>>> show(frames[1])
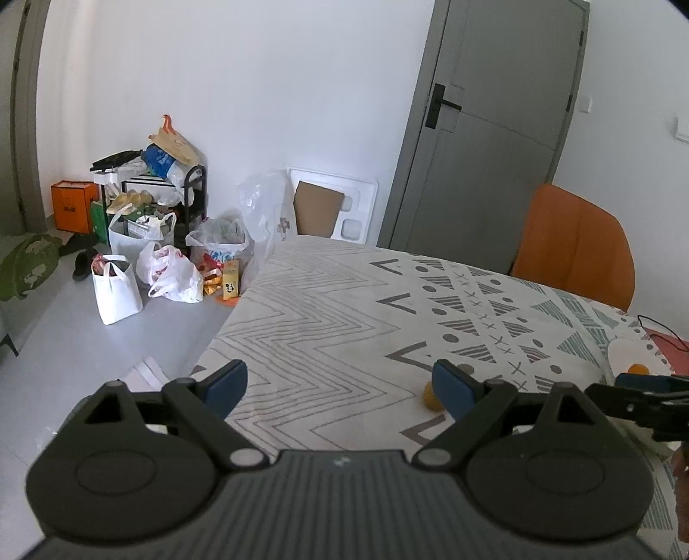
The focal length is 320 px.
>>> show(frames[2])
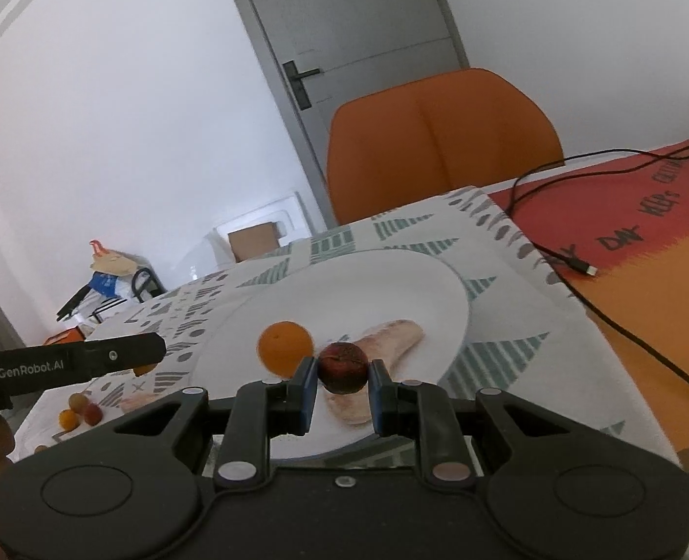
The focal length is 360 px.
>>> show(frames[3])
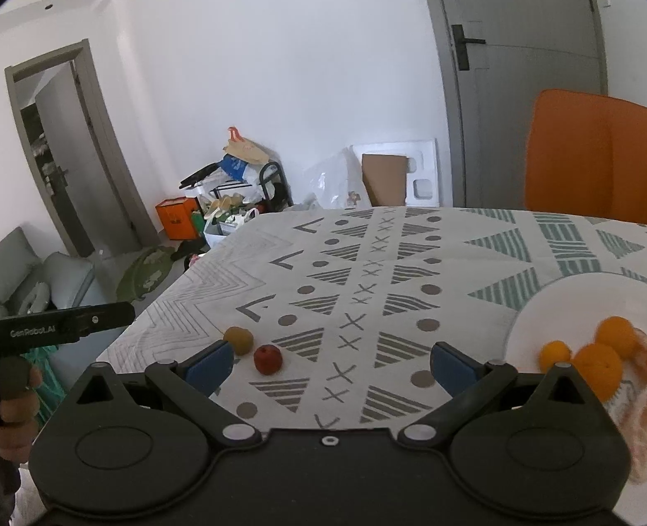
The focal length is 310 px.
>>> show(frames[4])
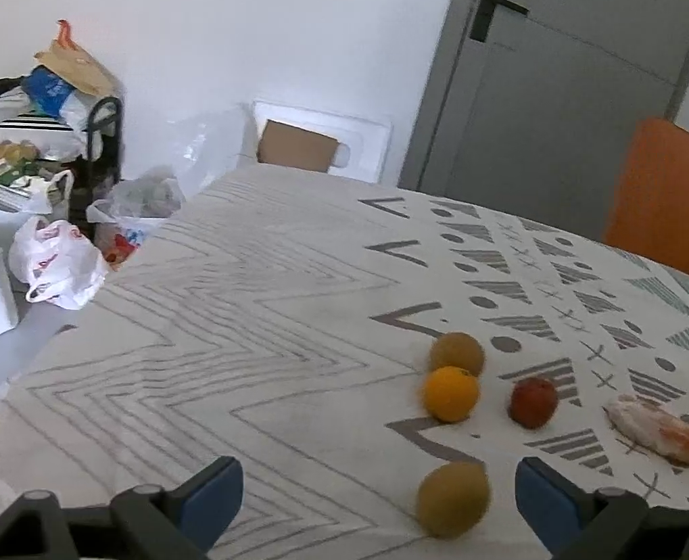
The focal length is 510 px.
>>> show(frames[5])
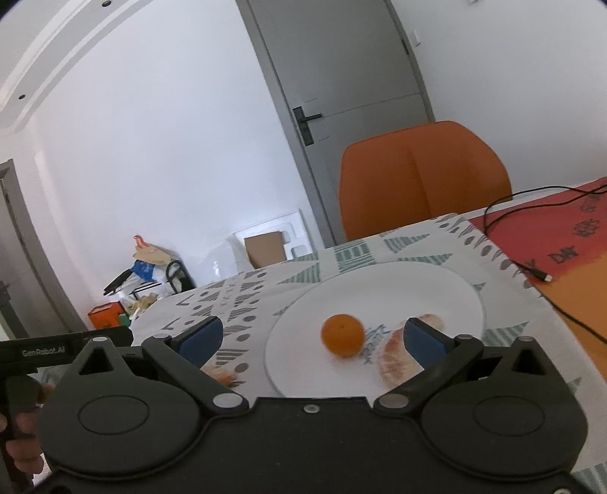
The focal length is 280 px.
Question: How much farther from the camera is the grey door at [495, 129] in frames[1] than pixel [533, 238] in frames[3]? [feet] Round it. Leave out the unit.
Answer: 4

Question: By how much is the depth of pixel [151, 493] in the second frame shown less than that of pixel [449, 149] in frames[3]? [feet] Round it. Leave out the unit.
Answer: 5

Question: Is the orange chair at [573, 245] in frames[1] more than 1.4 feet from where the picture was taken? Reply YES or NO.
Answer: YES

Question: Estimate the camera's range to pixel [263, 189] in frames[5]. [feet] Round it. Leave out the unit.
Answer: 6

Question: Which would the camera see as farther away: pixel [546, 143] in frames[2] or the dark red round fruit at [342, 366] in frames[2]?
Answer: pixel [546, 143] in frames[2]

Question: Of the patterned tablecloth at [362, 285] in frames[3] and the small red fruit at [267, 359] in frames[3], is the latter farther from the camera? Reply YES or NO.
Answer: NO

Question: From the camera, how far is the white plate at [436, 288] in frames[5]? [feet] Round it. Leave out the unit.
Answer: 1

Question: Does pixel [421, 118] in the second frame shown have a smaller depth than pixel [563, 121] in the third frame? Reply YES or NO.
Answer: NO

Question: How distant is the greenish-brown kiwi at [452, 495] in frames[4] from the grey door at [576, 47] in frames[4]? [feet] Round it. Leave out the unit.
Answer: 6

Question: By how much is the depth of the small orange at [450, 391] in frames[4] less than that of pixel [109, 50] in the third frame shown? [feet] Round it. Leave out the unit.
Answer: 5

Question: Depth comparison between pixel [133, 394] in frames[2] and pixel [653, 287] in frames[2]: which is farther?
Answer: pixel [133, 394] in frames[2]

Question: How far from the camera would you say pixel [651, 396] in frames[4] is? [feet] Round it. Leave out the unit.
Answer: 1

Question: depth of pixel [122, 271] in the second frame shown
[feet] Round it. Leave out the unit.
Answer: 6

